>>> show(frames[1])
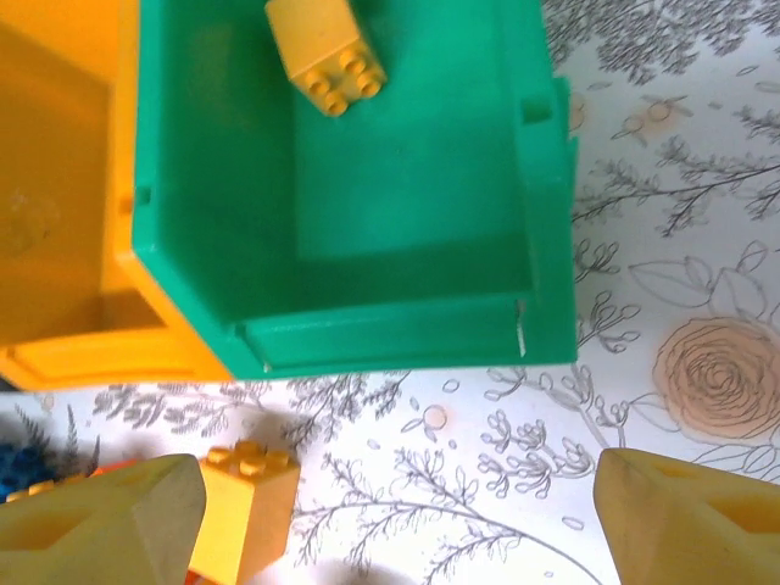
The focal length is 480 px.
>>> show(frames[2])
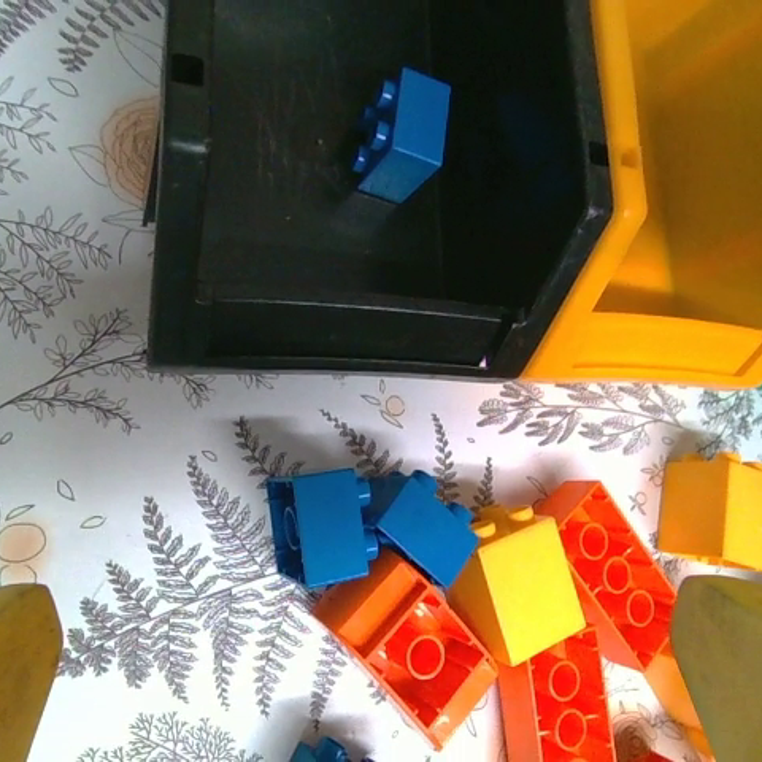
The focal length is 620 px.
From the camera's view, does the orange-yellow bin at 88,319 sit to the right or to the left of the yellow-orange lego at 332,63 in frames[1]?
left
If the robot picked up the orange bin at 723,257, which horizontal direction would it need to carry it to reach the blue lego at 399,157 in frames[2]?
left
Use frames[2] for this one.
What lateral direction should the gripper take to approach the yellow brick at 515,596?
right
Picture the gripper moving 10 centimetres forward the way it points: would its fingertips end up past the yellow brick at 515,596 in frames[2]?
yes
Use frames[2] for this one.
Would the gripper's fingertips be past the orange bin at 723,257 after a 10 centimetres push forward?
no
